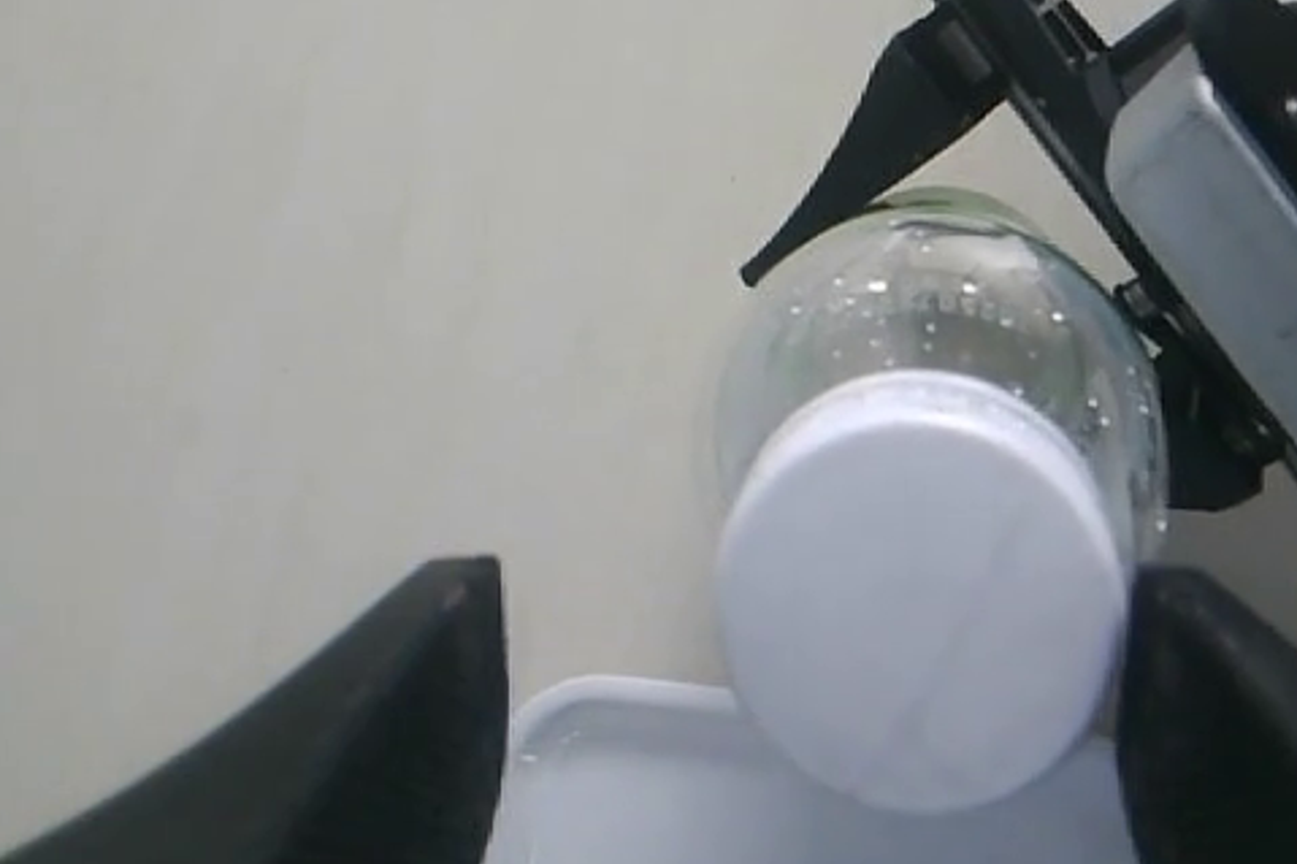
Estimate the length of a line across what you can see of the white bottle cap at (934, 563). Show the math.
Physical size ≈ 4.3 cm
Opposite edges: (833, 787), (1011, 395)
Size in pixels = sqrt((1011 - 833)^2 + (787 - 395)^2) = 431 px
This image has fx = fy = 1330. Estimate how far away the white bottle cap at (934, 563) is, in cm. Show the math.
Distance from the camera = focal length * physical size / size in pixels = 1330 * 4.3 / 431 = 13.3 cm
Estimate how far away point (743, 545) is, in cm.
13.5
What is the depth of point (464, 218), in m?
0.40
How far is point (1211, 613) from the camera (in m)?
0.10
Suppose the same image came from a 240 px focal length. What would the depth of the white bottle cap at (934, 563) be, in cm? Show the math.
Distance from the camera = focal length * physical size / size in pixels = 240 * 4.3 / 431 = 2.4 cm
